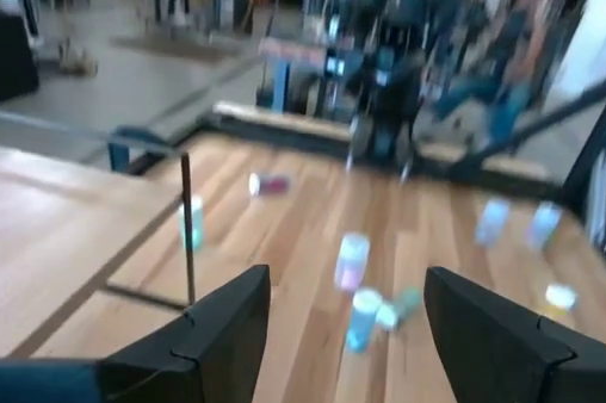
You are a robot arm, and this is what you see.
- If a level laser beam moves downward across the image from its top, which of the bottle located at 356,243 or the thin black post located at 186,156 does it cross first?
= the thin black post
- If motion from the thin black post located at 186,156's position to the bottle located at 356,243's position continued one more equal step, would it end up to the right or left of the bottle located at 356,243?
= right
